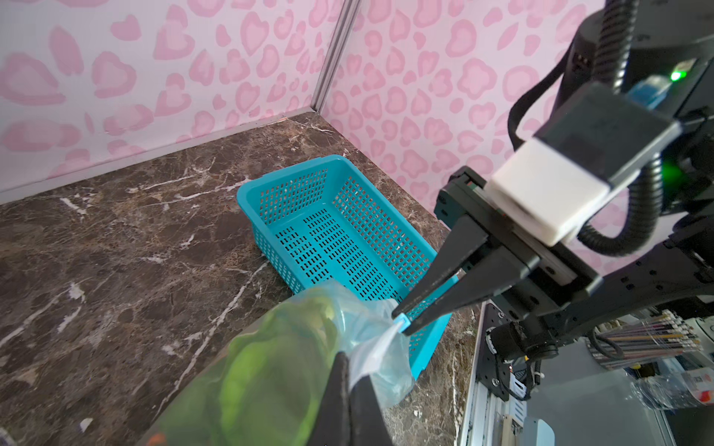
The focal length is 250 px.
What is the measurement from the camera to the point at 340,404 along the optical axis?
6.7 centimetres

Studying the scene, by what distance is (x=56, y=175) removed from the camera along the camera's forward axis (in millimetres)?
386

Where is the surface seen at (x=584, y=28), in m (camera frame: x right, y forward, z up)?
(0.132, 0.139, 0.101)

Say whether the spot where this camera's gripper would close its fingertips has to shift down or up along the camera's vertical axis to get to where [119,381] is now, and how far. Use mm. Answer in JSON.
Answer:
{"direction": "down", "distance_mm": 117}

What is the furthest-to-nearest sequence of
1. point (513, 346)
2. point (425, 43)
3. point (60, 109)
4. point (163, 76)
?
point (425, 43)
point (513, 346)
point (163, 76)
point (60, 109)

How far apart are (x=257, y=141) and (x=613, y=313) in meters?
0.721

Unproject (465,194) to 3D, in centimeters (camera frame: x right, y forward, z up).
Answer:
(7.9, 16.8, 1.7)

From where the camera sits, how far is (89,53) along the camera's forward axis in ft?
1.096

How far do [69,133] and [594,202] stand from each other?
58.6 centimetres

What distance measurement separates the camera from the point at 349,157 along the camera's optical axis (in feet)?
2.439

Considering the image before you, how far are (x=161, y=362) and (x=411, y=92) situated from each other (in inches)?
30.29

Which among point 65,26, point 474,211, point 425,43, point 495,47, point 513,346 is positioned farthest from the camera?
point 425,43

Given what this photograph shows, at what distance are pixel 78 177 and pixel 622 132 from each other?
596 millimetres

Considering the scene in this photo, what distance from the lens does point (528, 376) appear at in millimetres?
517

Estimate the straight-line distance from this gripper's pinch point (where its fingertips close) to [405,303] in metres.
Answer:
0.082

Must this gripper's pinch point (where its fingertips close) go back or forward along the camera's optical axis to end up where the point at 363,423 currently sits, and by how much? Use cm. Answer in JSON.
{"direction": "back", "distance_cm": 3.3}

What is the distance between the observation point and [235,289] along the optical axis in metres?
0.393

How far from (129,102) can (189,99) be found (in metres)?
0.105

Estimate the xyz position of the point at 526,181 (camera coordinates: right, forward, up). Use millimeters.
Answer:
(67, 93, 14)

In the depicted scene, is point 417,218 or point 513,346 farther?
point 417,218

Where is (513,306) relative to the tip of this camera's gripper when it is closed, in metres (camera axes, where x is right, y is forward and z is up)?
(0.120, 0.085, -0.005)

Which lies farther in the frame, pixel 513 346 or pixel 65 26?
pixel 513 346

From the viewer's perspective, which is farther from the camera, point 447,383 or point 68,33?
point 447,383

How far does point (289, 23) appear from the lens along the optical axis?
1.863 ft

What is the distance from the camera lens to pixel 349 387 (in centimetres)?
7.4

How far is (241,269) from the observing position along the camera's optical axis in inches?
16.28

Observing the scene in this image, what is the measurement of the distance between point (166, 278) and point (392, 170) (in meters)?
0.687
